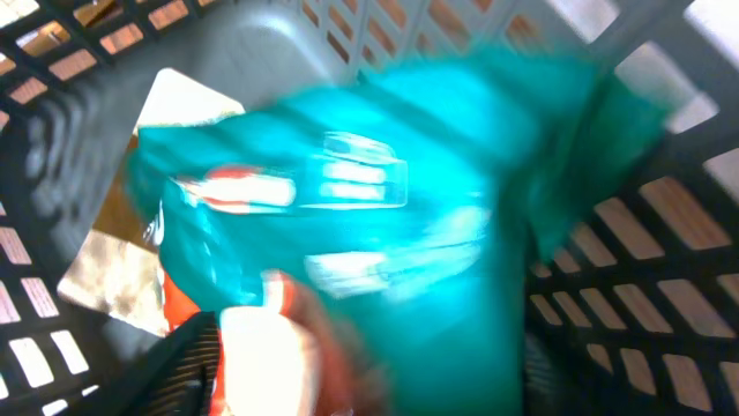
<question>Tell me: the spot at pixel <192, 368> or the spot at pixel <42, 260>, which is nearer the camera?</question>
<answer>The spot at pixel <192, 368>.</answer>
<question>From the spot at pixel <192, 368>, how far is the spot at pixel <133, 265>?</question>
<answer>0.209 metres.</answer>
<question>Camera distance of the spot at pixel <56, 66>?</question>
<answer>0.227 metres.</answer>
<question>What's the as-the-crow-flies distance from the spot at pixel <172, 112> to the spot at pixel <42, 260>?</question>
<answer>0.123 metres.</answer>
